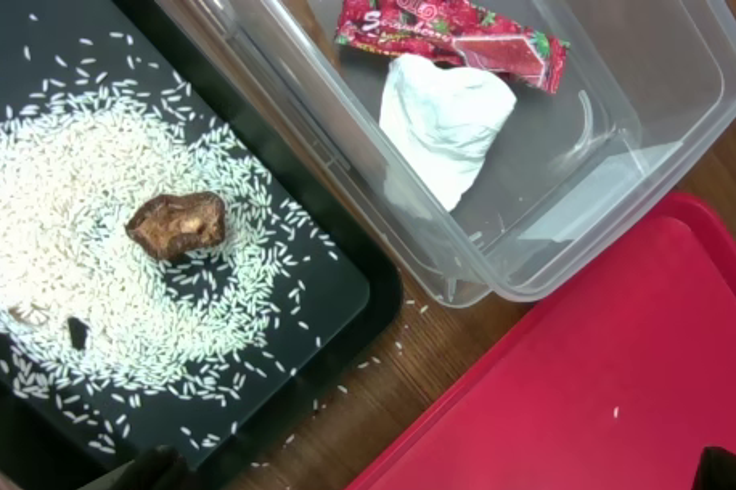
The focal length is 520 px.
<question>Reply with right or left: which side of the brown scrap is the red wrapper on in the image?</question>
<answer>Right</answer>
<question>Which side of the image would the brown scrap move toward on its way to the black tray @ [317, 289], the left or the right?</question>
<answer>Right</answer>
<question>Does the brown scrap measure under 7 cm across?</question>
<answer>Yes</answer>
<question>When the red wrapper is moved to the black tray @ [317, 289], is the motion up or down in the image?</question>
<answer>Down</answer>
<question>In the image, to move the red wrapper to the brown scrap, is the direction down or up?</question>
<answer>Down</answer>
